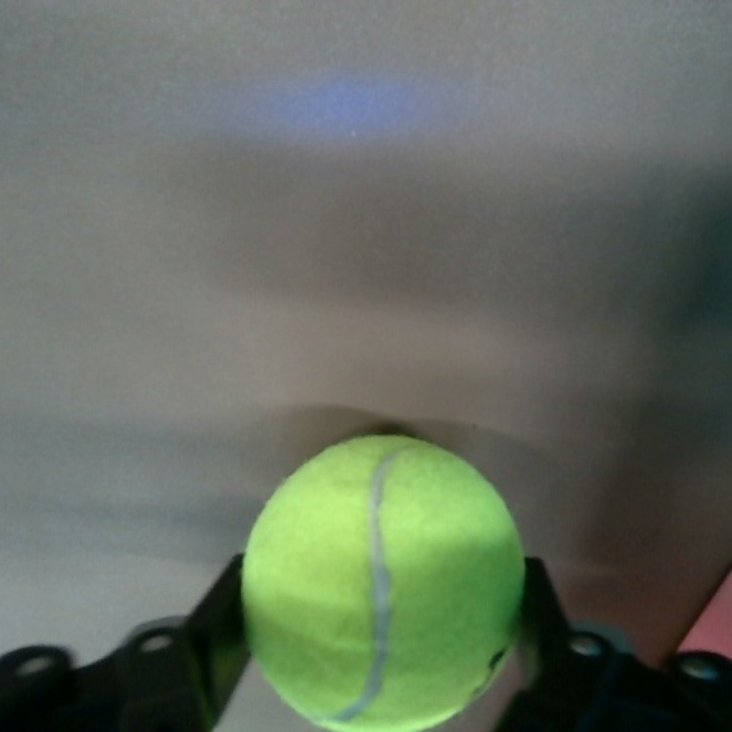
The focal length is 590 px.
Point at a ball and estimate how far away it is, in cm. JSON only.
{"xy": [385, 571], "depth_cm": 11.7}
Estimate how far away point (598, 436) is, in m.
0.177
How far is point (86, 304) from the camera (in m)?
0.147
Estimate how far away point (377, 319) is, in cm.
15.3
